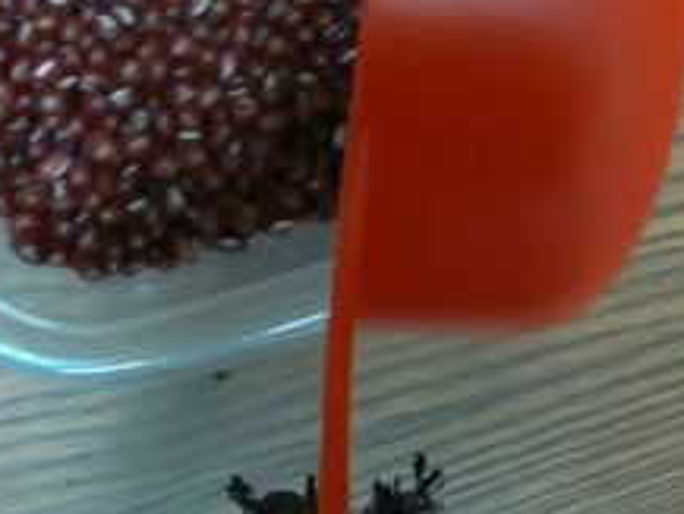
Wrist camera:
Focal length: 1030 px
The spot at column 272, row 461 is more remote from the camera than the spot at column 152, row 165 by 55 millimeters.
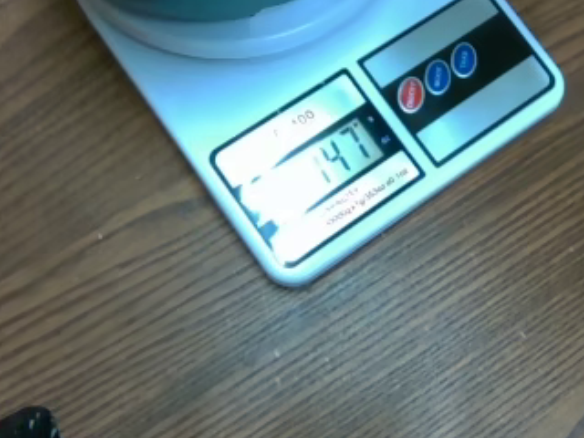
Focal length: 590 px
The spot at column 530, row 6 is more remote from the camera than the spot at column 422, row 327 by 43 millimeters.
